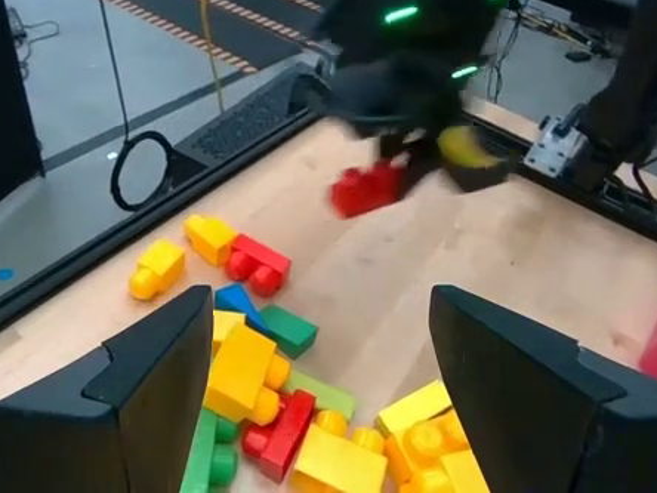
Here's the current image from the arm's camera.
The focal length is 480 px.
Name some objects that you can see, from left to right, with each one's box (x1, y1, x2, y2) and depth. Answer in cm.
yellow toy block: [129, 240, 185, 301], 45.9 cm
green toy block: [179, 409, 237, 493], 34.3 cm
yellow toy block: [183, 215, 237, 266], 49.1 cm
yellow toy block: [204, 324, 292, 425], 36.1 cm
blue toy block: [215, 283, 271, 336], 44.6 cm
green toy block: [260, 305, 318, 360], 43.9 cm
green toy block: [284, 369, 355, 420], 40.4 cm
yellow toy block: [292, 410, 388, 493], 35.0 cm
yellow toy block: [374, 380, 453, 437], 40.8 cm
yellow toy block: [385, 410, 469, 492], 35.4 cm

